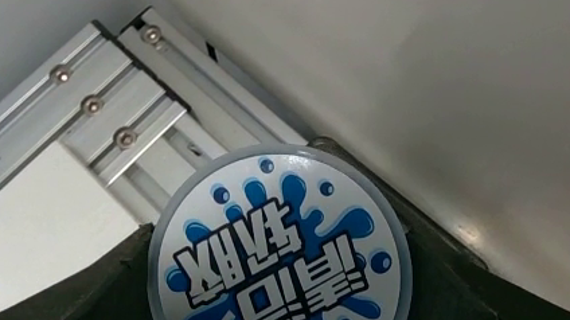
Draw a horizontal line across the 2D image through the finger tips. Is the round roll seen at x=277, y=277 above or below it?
Below.

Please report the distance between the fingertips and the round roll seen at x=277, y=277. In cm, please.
Approx. 3.3 cm.

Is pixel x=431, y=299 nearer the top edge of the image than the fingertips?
No.

